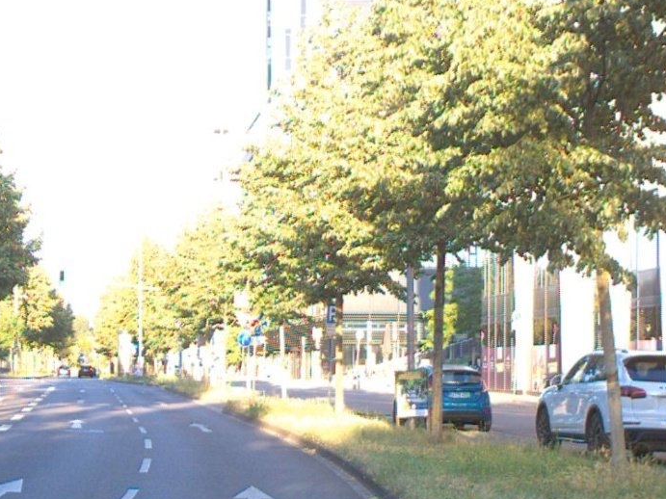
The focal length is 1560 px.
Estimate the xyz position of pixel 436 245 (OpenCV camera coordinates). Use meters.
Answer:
(1.78, -0.06, 27.42)

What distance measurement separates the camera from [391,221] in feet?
81.4

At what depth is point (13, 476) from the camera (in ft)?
65.4

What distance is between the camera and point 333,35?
3594cm

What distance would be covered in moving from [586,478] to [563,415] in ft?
30.4

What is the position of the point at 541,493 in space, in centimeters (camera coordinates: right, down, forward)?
(221, 248, 1666)

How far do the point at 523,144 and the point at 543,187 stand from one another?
1470 mm

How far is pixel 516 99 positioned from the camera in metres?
15.4

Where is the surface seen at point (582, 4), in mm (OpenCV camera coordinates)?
(2413, -2265, 15600)

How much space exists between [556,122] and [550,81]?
974 millimetres

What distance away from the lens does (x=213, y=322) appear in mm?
74543

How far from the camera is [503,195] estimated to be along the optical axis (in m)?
15.5

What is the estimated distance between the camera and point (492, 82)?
15.1 metres

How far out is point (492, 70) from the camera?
1506 cm

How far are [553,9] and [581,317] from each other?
146 feet

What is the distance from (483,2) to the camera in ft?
58.5
